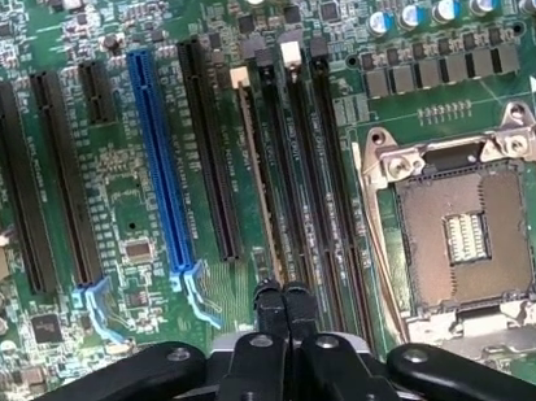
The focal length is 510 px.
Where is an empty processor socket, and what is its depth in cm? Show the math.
Position in the image: (465, 229)
Edges: (457, 170), (480, 305)
Span in the image = √((480 − 457)² + (305 − 170)²) = 137 px
Actual span ≈ 5.8 cm
Depth = focal length × actual span / span in the image = 510 × 5.8 / 137 = 21.6 cm
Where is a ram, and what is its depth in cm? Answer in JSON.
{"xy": [257, 177], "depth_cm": 20.9}
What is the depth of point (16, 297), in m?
0.22
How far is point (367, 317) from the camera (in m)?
0.21
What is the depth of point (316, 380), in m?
0.10
